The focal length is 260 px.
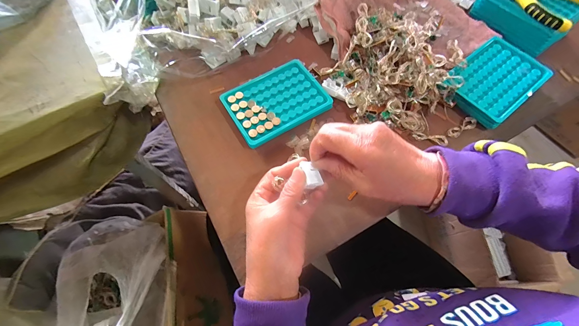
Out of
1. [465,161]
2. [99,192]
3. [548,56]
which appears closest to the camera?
[465,161]

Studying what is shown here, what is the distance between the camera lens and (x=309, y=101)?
1.213 ft

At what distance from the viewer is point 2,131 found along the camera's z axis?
33.1 cm

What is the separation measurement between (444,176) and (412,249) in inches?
14.20

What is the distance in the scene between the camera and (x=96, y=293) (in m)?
0.536

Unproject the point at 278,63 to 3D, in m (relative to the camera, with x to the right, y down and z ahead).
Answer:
(-0.017, -0.160, 0.426)

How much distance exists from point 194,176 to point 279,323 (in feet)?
0.648

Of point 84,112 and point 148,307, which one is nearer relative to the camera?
point 84,112

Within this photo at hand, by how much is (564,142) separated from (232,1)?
4.756ft

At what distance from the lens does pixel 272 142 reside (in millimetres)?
360

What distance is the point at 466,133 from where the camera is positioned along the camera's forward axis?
364 millimetres

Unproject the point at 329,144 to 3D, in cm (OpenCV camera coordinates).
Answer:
(3.5, -1.6, 23.5)

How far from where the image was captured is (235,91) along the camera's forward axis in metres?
0.374

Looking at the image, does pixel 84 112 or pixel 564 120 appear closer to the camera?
pixel 84 112

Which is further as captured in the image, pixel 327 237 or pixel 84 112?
pixel 84 112

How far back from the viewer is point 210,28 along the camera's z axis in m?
0.362

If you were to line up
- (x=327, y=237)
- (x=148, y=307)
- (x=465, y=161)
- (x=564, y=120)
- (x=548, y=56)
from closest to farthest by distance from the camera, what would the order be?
(x=465, y=161) → (x=327, y=237) → (x=548, y=56) → (x=148, y=307) → (x=564, y=120)

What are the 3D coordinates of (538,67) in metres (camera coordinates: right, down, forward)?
(0.355, -0.137, 0.376)

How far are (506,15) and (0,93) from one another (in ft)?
2.478

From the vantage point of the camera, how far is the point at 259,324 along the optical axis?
230 millimetres

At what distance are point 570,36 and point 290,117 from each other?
1.624 ft

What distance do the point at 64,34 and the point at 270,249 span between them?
0.465 meters

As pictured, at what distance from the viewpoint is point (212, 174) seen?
0.335 metres
